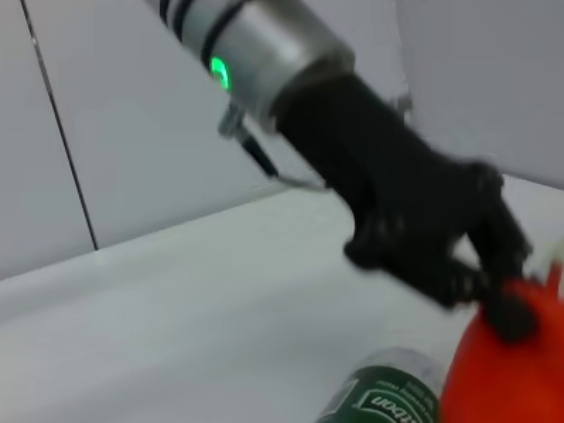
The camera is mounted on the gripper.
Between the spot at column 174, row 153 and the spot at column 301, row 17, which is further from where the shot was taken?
the spot at column 174, row 153
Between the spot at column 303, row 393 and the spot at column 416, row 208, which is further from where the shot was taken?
the spot at column 303, row 393
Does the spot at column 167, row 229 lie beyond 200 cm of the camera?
nope
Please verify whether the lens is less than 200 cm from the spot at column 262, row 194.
yep
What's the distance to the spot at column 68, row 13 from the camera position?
87.6 cm
